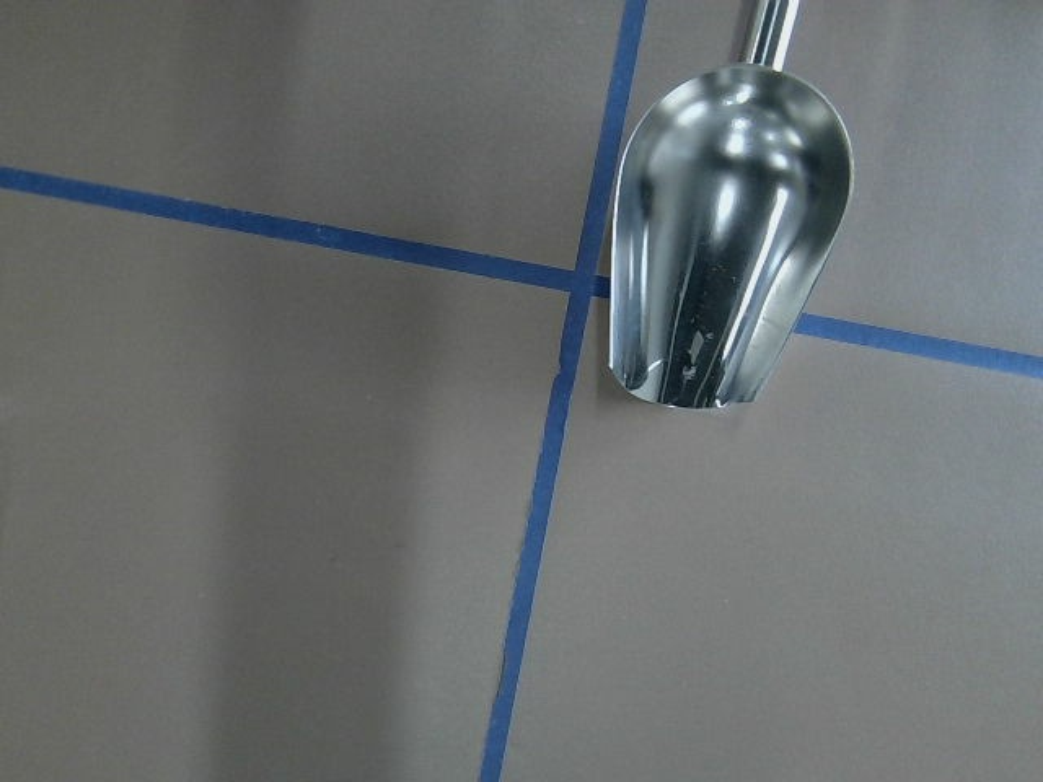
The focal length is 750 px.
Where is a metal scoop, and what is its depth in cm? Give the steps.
Position in the image: (734, 188)
Edges: (622, 161), (830, 243)
Size in the image = sqrt((830 - 622)**2 + (243 - 161)**2) = 224 px
Physical size ~ 9.3 cm
Distance = focal length * physical size / size in the image = 750 * 9.3 / 224 = 31.1 cm
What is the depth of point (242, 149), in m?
0.34
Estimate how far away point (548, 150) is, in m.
0.35
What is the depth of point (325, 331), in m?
0.35
